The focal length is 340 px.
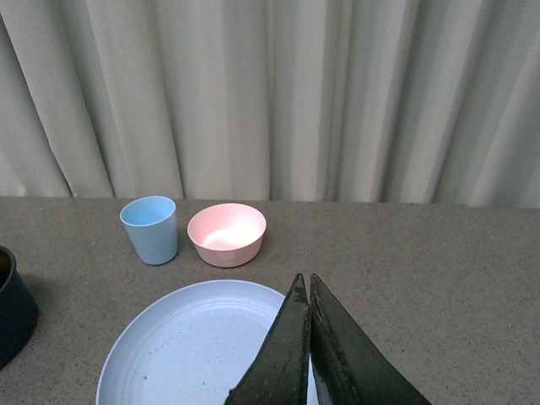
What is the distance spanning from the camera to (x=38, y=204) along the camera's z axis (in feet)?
2.182

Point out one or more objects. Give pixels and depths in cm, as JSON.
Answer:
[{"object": "plate", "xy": [169, 354], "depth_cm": 36.9}]

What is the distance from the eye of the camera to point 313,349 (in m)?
0.085

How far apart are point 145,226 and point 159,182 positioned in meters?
0.219

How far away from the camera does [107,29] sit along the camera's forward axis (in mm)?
484

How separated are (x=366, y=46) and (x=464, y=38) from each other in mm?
142

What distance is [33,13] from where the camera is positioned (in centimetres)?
48.0

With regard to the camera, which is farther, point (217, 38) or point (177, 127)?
point (177, 127)

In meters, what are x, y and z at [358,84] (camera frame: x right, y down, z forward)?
(0.150, -0.208, 0.571)

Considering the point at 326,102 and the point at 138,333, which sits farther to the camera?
the point at 326,102

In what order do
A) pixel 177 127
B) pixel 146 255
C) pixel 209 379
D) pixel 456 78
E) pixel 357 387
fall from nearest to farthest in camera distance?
pixel 357 387
pixel 209 379
pixel 146 255
pixel 456 78
pixel 177 127

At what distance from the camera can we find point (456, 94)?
1.806 feet

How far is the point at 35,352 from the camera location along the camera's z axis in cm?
38.6

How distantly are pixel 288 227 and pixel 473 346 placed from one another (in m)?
0.315

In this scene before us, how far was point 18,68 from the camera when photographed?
0.542 metres

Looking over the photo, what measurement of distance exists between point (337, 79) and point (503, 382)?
47.5 cm

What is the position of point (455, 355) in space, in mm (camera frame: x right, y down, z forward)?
(209, 168, 376)

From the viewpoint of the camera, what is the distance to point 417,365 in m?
0.366
